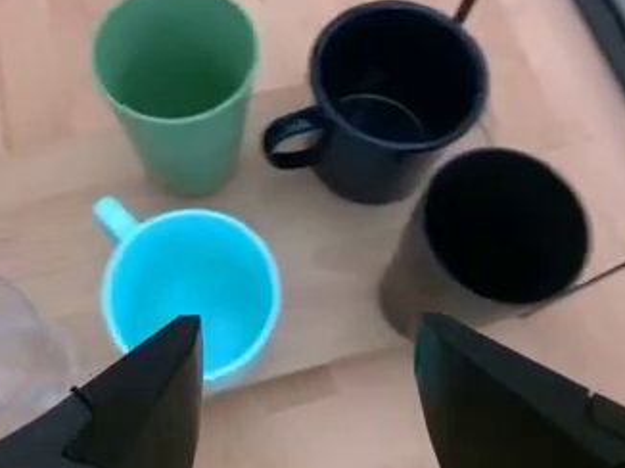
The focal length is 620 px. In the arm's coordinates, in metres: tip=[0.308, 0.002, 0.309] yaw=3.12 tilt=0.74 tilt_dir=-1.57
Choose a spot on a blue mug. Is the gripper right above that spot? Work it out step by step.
Blue mug: at (192, 261)
Spot straight below the gripper: (275, 440)
Gap right in the picture ≈ -0.047 m
Gap up in the picture ≈ 0.091 m
Picture right, in the arm's axes = (cos(yaw), sin(yaw)) = (cos(3.12), sin(3.12)) = (-1.000, 0.022)
Picture up, in the arm's axes = (-sin(yaw), cos(yaw)) = (-0.022, -1.000)
Move = gap right × picture right + gap up × picture up = -0.047 × (-1.000, 0.022) + 0.091 × (-0.022, -1.000) = (0.045, -0.092) m
Target = tip + move = (0.308, 0.002) + (0.045, -0.092) = (0.353, -0.090) m
Length of the move = √(0.045² + (-0.092)²) = 0.102 m
Lined up (within 0.02 m)? 0.102 ≥ 0.02, so no
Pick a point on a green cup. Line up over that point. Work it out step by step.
Green cup: at (175, 50)
Spot straight below the gripper: (275, 440)
Gap right in the picture ≈ -0.058 m
Gap up in the picture ≈ 0.209 m
Picture right, in the arm's axes = (cos(yaw), sin(yaw)) = (cos(3.12), sin(3.12)) = (-1.000, 0.022)
Picture up, in the arm's axes = (-sin(yaw), cos(yaw)) = (-0.022, -1.000)
Move = gap right × picture right + gap up × picture up = -0.058 × (-1.000, 0.022) + 0.209 × (-0.022, -1.000) = (0.053, -0.210) m
Target = tip + move = (0.308, 0.002) + (0.053, -0.210) = (0.361, -0.208) m
Length of the move = √(0.053² + (-0.210)²) = 0.217 m
Lined up before moving (within 0.02 m)? 0.217 ≥ 0.02, so no
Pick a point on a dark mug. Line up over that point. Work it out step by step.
Dark mug: at (395, 60)
Spot straight below the gripper: (275, 440)
Gap right in the picture ≈ 0.080 m
Gap up in the picture ≈ 0.228 m
Picture right, in the arm's axes = (cos(yaw), sin(yaw)) = (cos(3.12), sin(3.12)) = (-1.000, 0.022)
Picture up, in the arm's axes = (-sin(yaw), cos(yaw)) = (-0.022, -1.000)
Move = gap right × picture right + gap up × picture up = 0.080 × (-1.000, 0.022) + 0.228 × (-0.022, -1.000) = (-0.085, -0.226) m
Target = tip + move = (0.308, 0.002) + (-0.085, -0.226) = (0.223, -0.224) m
Length of the move = √((-0.085)² + (-0.226)²) = 0.241 m
Lined up before moving (within 0.02 m)? 0.241 ≥ 0.02, so no
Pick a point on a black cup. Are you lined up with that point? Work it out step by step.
Black cup: at (495, 246)
Spot straight below the gripper: (275, 440)
Gap right in the picture ≈ 0.120 m
Gap up in the picture ≈ 0.095 m
Picture right, in the arm's axes = (cos(yaw), sin(yaw)) = (cos(3.12), sin(3.12)) = (-1.000, 0.022)
Picture up, in the arm's axes = (-sin(yaw), cos(yaw)) = (-0.022, -1.000)
Move = gap right × picture right + gap up × picture up = 0.120 × (-1.000, 0.022) + 0.095 × (-0.022, -1.000) = (-0.122, -0.092) m
Target = tip + move = (0.308, 0.002) + (-0.122, -0.092) = (0.186, -0.090) m
Length of the move = √((-0.122)² + (-0.092)²) = 0.153 m
Lined up (within 0.02 m)? 0.153 ≥ 0.02, so no
